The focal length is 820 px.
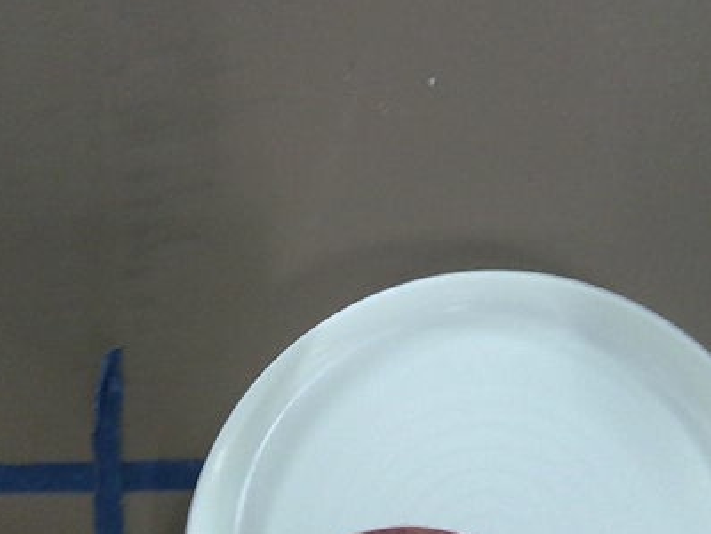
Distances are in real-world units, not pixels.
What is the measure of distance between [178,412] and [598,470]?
0.434 ft

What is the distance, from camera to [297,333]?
0.844ft

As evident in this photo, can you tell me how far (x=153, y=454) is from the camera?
25.4cm

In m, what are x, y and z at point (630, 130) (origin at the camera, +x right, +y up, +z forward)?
(0.086, 0.043, 0.261)

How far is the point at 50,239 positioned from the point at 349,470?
0.116 m

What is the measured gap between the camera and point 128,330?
0.827 feet

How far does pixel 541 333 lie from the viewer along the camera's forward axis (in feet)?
0.838

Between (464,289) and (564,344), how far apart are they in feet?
0.117

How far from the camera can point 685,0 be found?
26.3cm

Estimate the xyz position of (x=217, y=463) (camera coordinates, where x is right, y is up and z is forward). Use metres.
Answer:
(-0.041, -0.059, 0.246)

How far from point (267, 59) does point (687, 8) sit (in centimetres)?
13.4

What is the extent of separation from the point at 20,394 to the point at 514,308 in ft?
0.503

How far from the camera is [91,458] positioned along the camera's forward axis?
25.3 cm

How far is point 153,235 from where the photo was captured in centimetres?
25.3

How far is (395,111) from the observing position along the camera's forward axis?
0.258m

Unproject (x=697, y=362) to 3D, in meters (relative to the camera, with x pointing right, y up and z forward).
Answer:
(0.105, -0.029, 0.252)

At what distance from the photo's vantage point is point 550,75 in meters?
0.260

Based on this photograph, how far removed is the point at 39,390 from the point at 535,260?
6.22 inches
